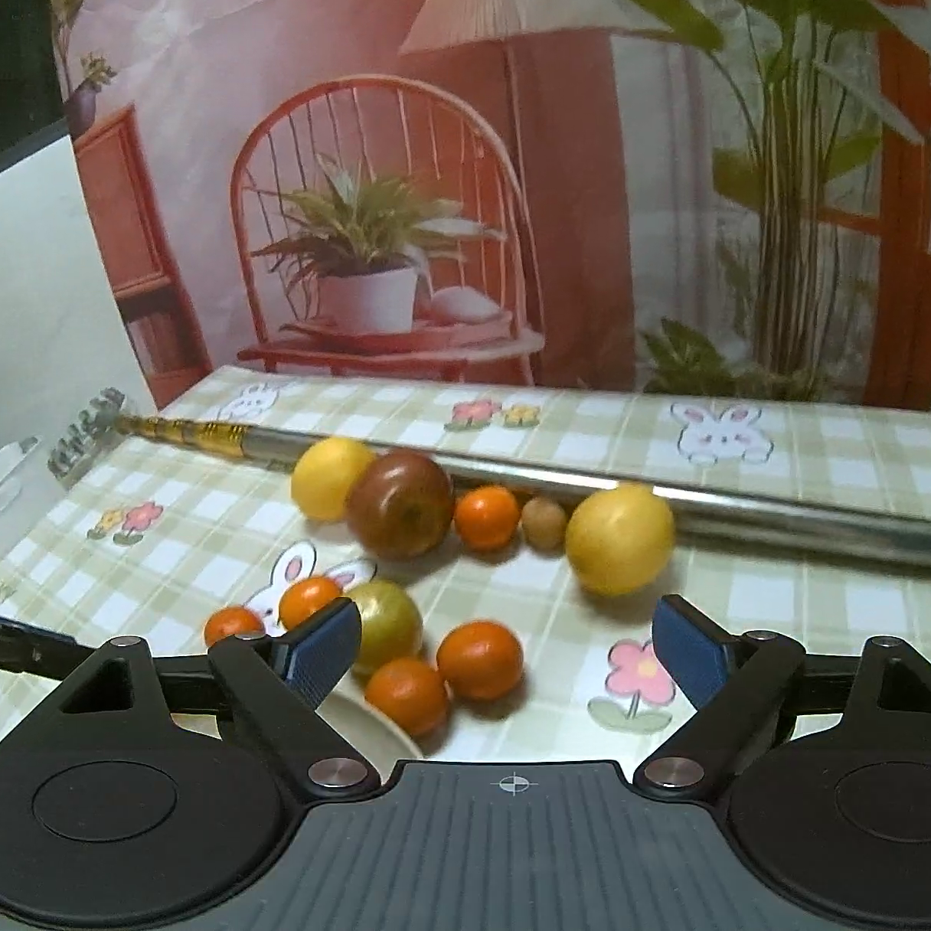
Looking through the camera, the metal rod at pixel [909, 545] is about 26 cm away.
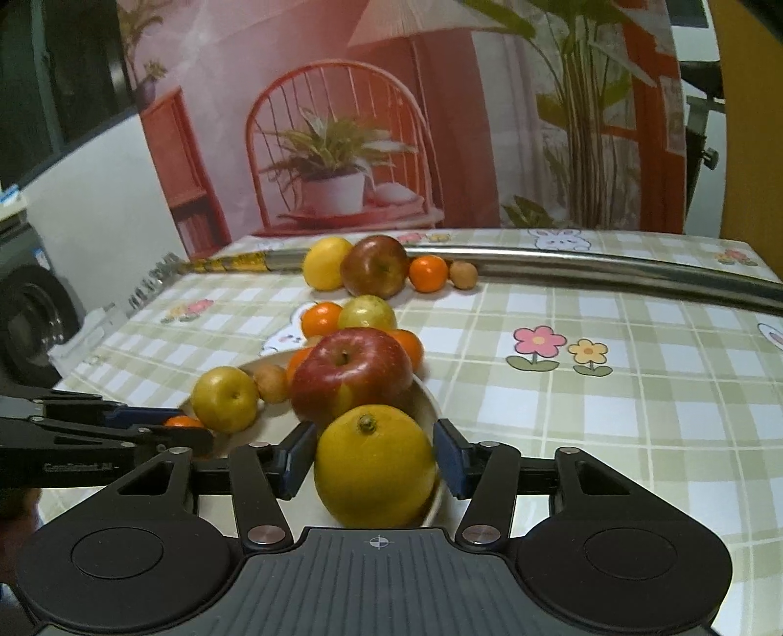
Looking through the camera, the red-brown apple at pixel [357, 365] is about 19 cm away.
